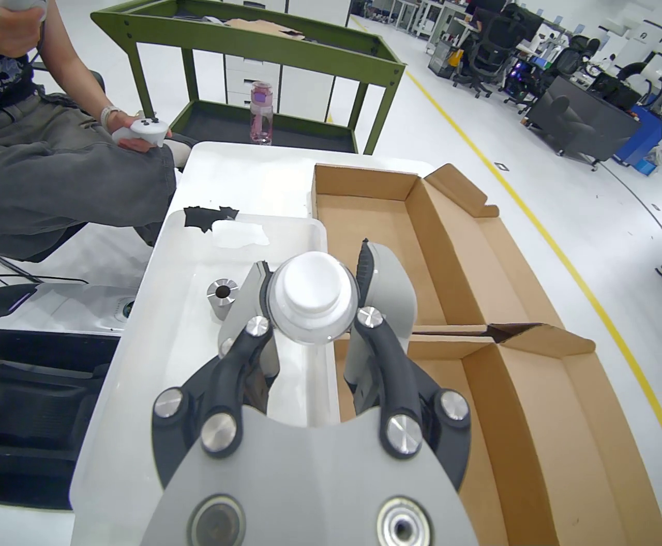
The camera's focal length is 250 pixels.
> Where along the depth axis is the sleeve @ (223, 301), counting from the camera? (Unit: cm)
Close to 30.0 centimetres.
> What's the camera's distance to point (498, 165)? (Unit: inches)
I'd say 84.4 inches.
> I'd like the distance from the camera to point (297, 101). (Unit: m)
Roughly 1.789 metres from the viewpoint.
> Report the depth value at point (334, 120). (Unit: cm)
It's roughly 211.8 centimetres from the lens.
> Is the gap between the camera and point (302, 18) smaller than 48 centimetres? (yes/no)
No.
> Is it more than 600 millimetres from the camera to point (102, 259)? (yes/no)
Yes.
